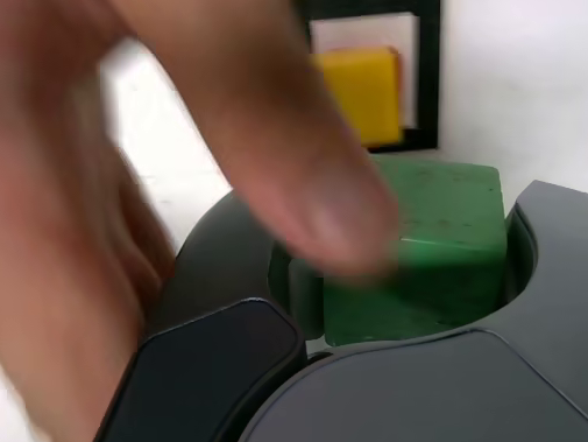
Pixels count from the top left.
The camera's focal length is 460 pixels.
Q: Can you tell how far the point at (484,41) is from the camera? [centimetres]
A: 27
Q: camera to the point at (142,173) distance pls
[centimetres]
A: 33
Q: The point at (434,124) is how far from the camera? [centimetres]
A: 29
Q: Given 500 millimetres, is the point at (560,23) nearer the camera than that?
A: yes
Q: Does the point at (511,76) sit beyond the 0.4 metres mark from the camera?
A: no
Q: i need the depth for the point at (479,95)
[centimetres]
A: 28
